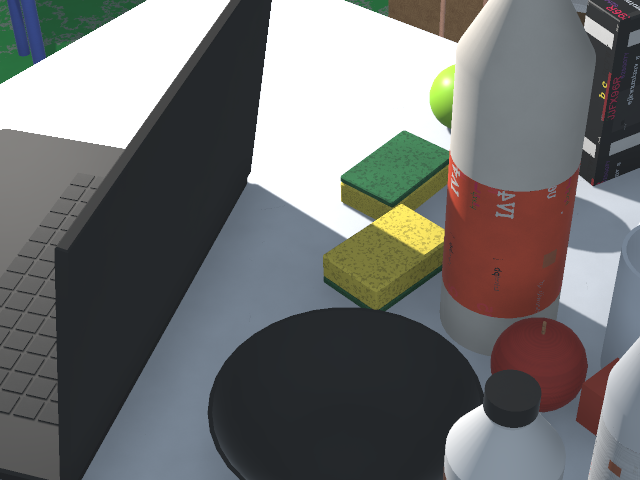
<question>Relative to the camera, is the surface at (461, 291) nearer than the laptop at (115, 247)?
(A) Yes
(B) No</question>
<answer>(B) No</answer>
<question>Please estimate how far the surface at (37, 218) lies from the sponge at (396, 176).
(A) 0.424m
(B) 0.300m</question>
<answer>(B) 0.300m</answer>
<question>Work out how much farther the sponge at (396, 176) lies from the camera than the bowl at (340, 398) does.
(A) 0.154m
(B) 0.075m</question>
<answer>(A) 0.154m</answer>
